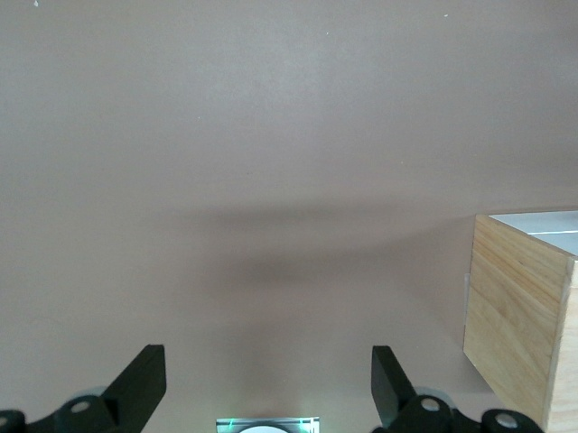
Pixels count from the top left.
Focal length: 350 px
farther target (the spot at pixel (470, 302), the spot at pixel (560, 85)) - The spot at pixel (470, 302)
estimated depth of the spot at pixel (212, 247) - 22.4 inches
nearest pick (the spot at pixel (97, 299), the spot at pixel (97, 64)) - The spot at pixel (97, 64)
the spot at pixel (340, 133) depth estimate - 20.7 inches
estimated depth of the spot at pixel (491, 239) - 20.6 inches
